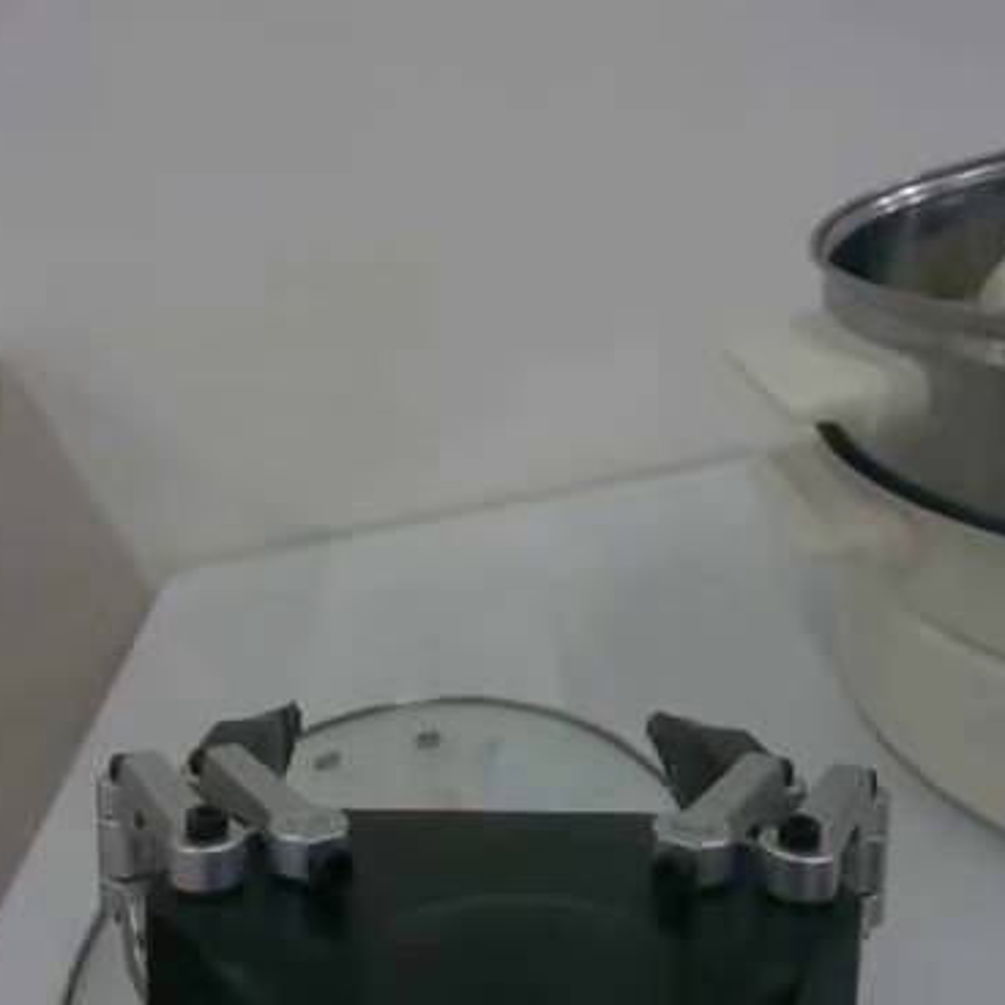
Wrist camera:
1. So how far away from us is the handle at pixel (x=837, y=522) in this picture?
I'd say 13.5 inches.
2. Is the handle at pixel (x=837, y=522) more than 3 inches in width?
no
